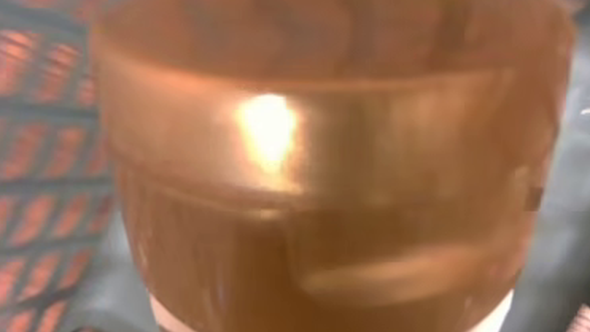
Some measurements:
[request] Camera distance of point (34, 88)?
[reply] 7.9 inches.
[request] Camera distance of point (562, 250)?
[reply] 9.6 inches.
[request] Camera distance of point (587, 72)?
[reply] 9.1 inches.
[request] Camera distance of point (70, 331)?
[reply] 12.1 inches.
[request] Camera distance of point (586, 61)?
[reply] 9.0 inches.
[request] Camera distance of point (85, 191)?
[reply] 10.3 inches.
